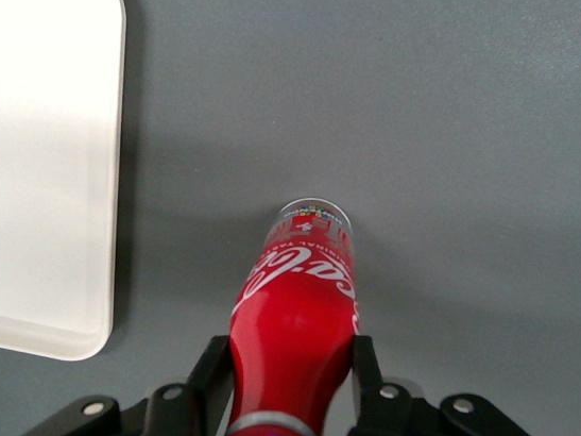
(1) What's the camera's distance to the coke bottle at pixel (297,313)? Use inches.
Solution: 5 inches
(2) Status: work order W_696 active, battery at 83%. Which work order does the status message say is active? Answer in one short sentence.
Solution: The active work order is W_696.
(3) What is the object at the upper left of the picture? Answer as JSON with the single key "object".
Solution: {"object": "tray"}
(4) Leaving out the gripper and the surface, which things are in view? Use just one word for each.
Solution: Bottle, tray
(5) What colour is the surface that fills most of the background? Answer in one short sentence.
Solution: The surface is grey.
(6) Point (139,97) — depth? Use inches.
Solution: 10 inches
